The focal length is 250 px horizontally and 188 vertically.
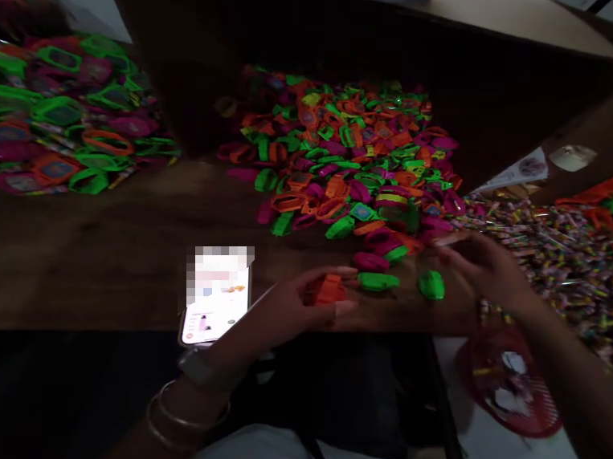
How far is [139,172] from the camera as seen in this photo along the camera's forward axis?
1.532ft

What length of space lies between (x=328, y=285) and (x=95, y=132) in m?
0.410

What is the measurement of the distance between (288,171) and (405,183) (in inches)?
9.33

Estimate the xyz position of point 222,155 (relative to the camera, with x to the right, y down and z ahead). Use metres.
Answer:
(-0.155, -0.185, 0.485)

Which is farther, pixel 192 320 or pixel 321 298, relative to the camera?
pixel 192 320

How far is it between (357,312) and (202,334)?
0.198 meters

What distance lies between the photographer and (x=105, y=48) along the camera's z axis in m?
0.446

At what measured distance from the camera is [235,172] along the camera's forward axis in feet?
1.549

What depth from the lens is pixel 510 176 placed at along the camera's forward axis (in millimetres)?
484

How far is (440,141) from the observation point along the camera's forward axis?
1.700 feet

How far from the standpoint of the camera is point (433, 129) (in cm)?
55.3

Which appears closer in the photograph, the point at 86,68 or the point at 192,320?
the point at 192,320

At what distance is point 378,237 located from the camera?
461 millimetres

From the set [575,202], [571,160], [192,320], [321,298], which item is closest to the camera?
[321,298]

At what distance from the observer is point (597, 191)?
0.465 m

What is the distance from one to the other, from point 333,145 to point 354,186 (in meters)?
0.177

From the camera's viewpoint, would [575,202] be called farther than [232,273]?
Yes

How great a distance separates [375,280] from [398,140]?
0.394 meters

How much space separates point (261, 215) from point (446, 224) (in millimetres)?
347

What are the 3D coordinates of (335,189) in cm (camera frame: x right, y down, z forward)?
(5.0, -9.0, 41.6)

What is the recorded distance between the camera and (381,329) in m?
0.364

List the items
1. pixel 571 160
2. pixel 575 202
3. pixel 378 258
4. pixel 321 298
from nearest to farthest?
pixel 321 298
pixel 378 258
pixel 571 160
pixel 575 202

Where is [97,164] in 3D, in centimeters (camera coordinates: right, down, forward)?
(-29.4, -12.7, 39.6)
